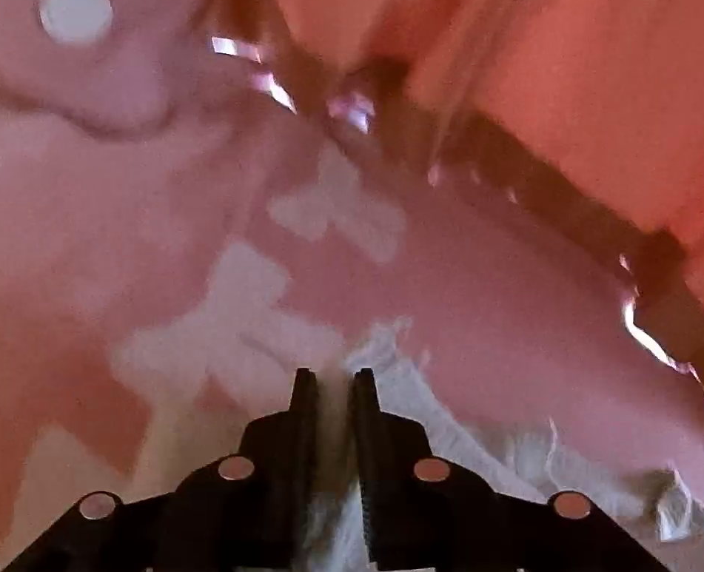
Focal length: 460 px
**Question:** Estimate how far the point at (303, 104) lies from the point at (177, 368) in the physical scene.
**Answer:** Around 0.271 m, point to point.

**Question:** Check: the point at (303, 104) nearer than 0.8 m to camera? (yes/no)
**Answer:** yes

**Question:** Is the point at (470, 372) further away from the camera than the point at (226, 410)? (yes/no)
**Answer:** yes

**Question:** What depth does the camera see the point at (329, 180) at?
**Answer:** About 0.338 m from the camera.

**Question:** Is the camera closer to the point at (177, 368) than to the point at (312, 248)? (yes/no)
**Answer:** yes

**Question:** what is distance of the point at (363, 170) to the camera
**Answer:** 0.366 m from the camera.

